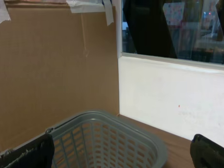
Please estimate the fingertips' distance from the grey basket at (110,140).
roughly 428 mm
